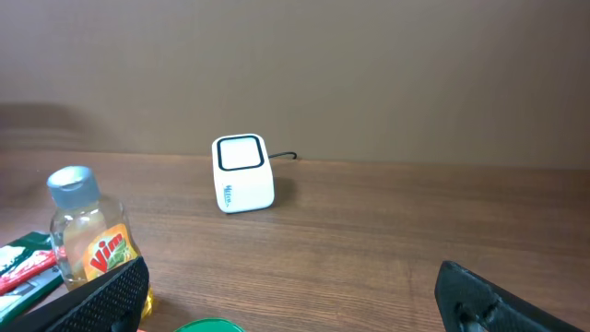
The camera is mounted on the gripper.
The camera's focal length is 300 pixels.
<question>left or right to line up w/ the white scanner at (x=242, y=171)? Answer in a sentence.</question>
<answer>Relative to the end effector, the white scanner at (x=242, y=171) falls on the left.</answer>
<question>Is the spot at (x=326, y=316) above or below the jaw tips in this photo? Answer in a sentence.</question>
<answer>The spot at (x=326, y=316) appears below the jaw tips in the photo.</answer>
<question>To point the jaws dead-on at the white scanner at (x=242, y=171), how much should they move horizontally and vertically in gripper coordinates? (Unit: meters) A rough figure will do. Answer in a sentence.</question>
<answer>In the gripper's own frame, pointing the fingers straight at the white scanner at (x=242, y=171) calls for a shift of 0.08 m to the left and 0.13 m down.</answer>
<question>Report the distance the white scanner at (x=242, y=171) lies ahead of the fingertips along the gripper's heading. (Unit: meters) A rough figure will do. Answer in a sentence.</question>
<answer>Counting only the direction the gripper points, the white scanner at (x=242, y=171) is ahead of the jaw tips by 0.35 m.</answer>
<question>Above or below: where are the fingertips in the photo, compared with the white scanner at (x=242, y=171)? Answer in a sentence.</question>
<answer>The fingertips appear below the white scanner at (x=242, y=171) in the photo.</answer>
